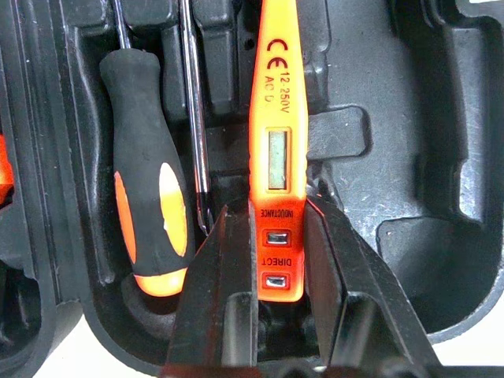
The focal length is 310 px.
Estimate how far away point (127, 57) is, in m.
0.102
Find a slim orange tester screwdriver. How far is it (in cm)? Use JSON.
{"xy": [278, 150], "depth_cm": 9.0}
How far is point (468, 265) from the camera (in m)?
0.105
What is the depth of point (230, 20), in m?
0.101
